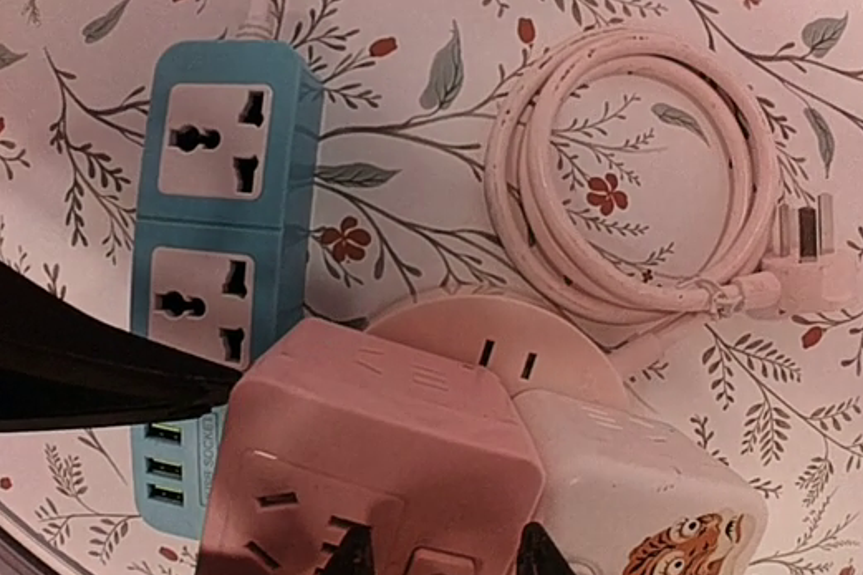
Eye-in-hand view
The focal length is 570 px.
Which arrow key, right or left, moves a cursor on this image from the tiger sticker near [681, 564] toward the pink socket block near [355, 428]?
Left
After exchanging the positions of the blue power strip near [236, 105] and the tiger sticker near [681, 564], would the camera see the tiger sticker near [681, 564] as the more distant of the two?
Yes
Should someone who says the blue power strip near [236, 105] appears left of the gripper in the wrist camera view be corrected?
No
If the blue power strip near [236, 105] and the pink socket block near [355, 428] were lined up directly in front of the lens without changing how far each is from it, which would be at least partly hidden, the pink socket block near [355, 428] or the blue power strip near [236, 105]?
The blue power strip
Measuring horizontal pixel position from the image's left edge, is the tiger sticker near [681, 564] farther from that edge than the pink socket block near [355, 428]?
Yes
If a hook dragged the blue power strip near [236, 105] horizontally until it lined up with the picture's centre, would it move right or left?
Right
